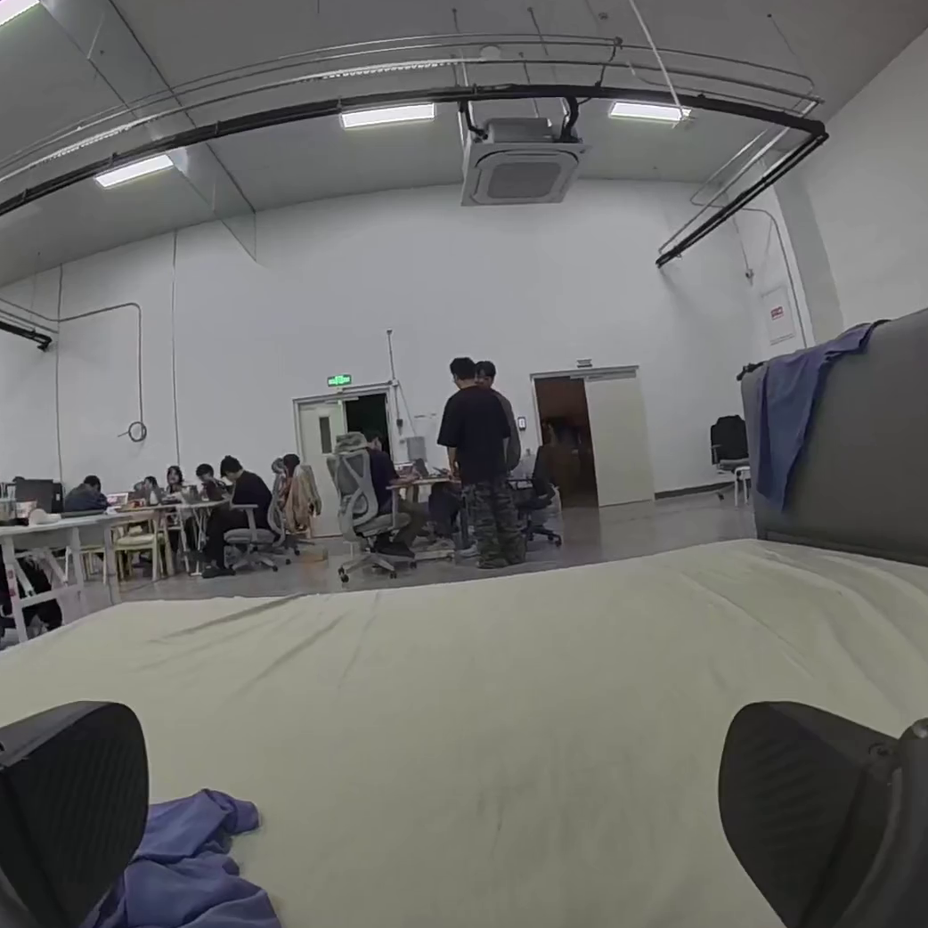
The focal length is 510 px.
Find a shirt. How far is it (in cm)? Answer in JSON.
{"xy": [471, 424], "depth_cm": 379.0}
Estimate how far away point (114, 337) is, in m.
7.365
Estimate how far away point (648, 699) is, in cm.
54.7
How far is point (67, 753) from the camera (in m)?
0.072
